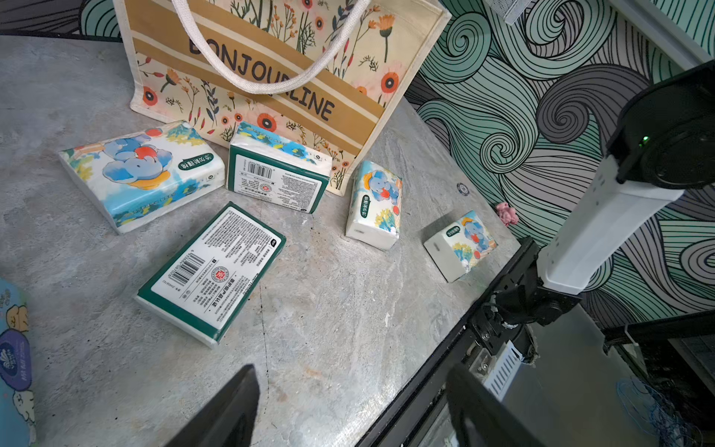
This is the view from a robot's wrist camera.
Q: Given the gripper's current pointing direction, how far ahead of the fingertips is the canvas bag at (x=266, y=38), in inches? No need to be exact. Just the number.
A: 13
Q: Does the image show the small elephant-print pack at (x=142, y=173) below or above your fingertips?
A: above
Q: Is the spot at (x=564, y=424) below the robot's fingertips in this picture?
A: yes
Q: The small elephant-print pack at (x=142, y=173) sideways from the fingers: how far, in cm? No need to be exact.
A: left 25
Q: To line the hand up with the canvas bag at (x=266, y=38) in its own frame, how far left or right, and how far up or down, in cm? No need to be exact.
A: left 11 / up 15
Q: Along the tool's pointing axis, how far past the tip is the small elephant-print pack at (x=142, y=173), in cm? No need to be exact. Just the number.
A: 23
